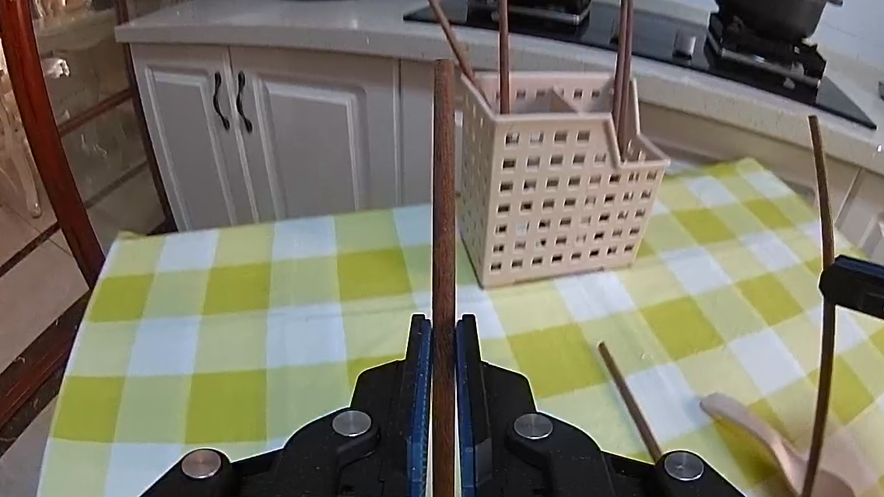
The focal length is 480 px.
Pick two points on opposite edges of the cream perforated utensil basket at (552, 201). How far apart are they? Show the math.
Actual size ≈ 16.1 cm
Edge pixels: (563, 73), (563, 274)
Apparent size = 274 - 73 = 201 px
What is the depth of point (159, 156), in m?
1.119
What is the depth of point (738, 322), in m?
0.340
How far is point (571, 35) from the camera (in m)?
0.693
